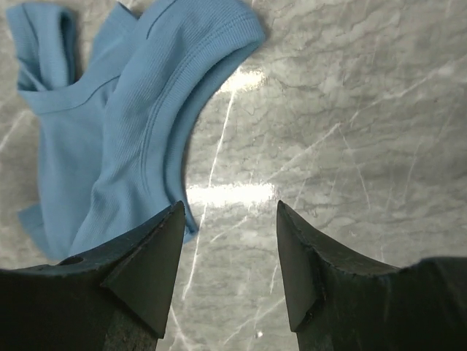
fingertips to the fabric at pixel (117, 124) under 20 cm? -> yes
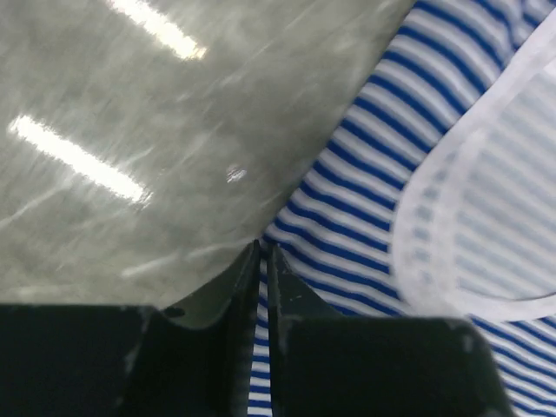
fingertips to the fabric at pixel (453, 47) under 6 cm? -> no
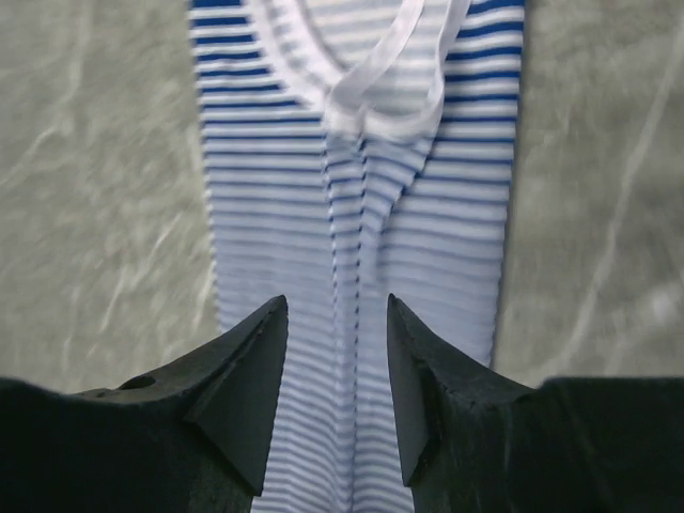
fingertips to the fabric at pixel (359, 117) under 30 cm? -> yes
